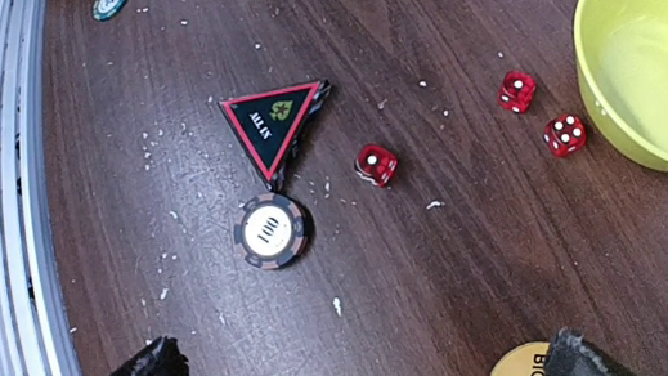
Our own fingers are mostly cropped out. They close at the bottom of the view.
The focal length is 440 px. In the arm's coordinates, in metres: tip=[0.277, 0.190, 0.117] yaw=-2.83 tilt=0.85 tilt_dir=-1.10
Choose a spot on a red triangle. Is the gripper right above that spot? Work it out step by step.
Red triangle: at (270, 122)
Where the gripper would land: (408, 341)
Error right in the picture ≈ -0.069 m
Error up in the picture ≈ 0.114 m
Picture right, in the arm's axes = (cos(yaw), sin(yaw)) = (cos(-2.83), sin(-2.83)) = (-0.952, -0.307)
Picture up, in the arm's axes = (-sin(yaw), cos(yaw)) = (0.307, -0.952)
Move = error right × picture right + error up × picture up = -0.069 × (-0.952, -0.307) + 0.114 × (0.307, -0.952) = (0.101, -0.087) m
Target = tip + move = (0.277, 0.190) + (0.101, -0.087) = (0.378, 0.103) m
Length of the move = √(0.101² + (-0.087)²) = 0.133 m
Lined up (within 0.02 m)? 0.133 ≥ 0.02, so no
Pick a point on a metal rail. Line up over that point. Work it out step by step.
Metal rail: at (7, 150)
Where the gripper would land: (408, 341)
Error right in the picture ≈ -0.339 m
Error up in the picture ≈ 0.124 m
Picture right, in the arm's axes = (cos(yaw), sin(yaw)) = (cos(-2.83), sin(-2.83)) = (-0.952, -0.307)
Picture up, in the arm's axes = (-sin(yaw), cos(yaw)) = (0.307, -0.952)
Move = error right × picture right + error up × picture up = -0.339 × (-0.952, -0.307) + 0.124 × (0.307, -0.952) = (0.361, -0.014) m
Target = tip + move = (0.277, 0.190) + (0.361, -0.014) = (0.638, 0.176) m
Length of the move = √(0.361² + (-0.014)²) = 0.361 m
Lined up before moving (within 0.02 m)? 0.361 ≥ 0.02, so no
